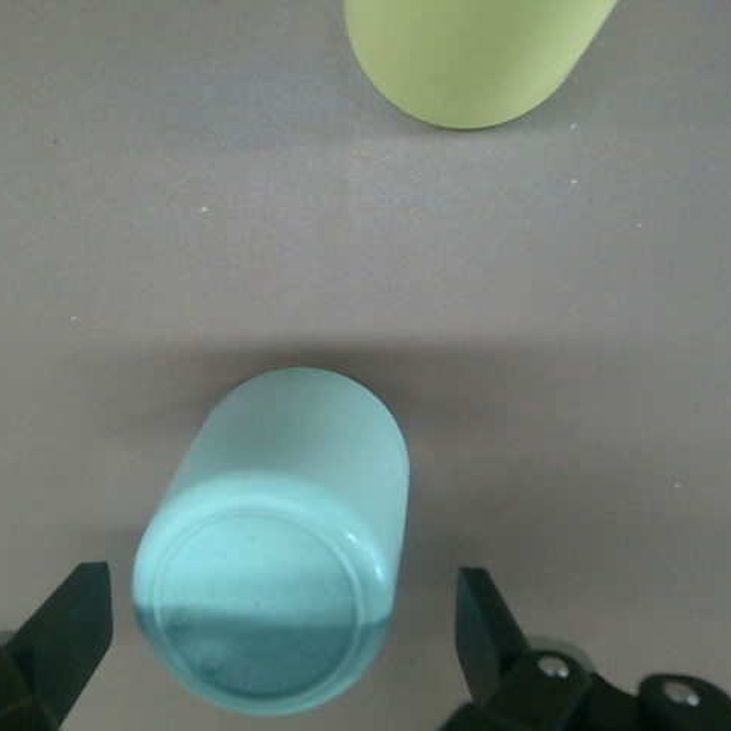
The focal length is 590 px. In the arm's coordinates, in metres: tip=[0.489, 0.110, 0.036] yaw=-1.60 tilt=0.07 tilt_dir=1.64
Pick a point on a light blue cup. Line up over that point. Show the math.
Light blue cup: pixel (271, 547)
Spot straight below the gripper: (289, 582)
Offset right in the picture ≈ 0.001 m
Offset up in the picture ≈ 0.029 m
Picture right, in the arm's axes = (cos(yaw), sin(yaw)) = (cos(-1.60), sin(-1.60)) = (-0.029, -1.000)
Picture up, in the arm's axes = (-sin(yaw), cos(yaw)) = (1.000, -0.029)
Move = offset right * picture right + offset up * picture up = 0.001 * (-0.029, -1.000) + 0.029 * (1.000, -0.029) = (0.029, -0.002) m
Target = tip + move = (0.489, 0.110) + (0.029, -0.002) = (0.518, 0.108) m
Length of the move = sqrt(0.029^2 + (-0.002)^2) = 0.029 m
Lined up before moving (within 0.02 m)? 0.029 >= 0.02, so no
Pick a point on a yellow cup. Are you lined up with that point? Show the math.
Yellow cup: pixel (465, 64)
Spot straight below the gripper: (289, 582)
Offset right in the picture ≈ 0.045 m
Offset up in the picture ≈ 0.135 m
Picture right, in the arm's axes = (cos(yaw), sin(yaw)) = (cos(-1.60), sin(-1.60)) = (-0.029, -1.000)
Picture up, in the arm's axes = (-sin(yaw), cos(yaw)) = (1.000, -0.029)
Move = offset right * picture right + offset up * picture up = 0.045 * (-0.029, -1.000) + 0.135 * (1.000, -0.029) = (0.134, -0.049) m
Target = tip + move = (0.489, 0.110) + (0.134, -0.049) = (0.623, 0.061) m
Length of the move = sqrt(0.134^2 + (-0.049)^2) = 0.143 m
Lined up (within 0.02 m)? 0.143 >= 0.02, so no
